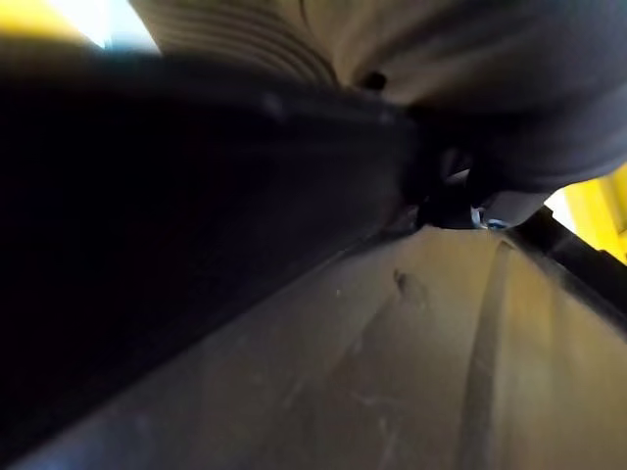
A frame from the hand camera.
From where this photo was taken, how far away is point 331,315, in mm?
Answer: About 78 mm from the camera.
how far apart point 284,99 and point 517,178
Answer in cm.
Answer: I get 6.3 cm.
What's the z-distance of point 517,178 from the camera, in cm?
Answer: It's 8.2 cm away.
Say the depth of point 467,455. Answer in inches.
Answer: 2.8 in, roughly.
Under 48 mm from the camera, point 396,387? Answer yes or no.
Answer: no
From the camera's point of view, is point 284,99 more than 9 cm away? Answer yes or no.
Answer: no
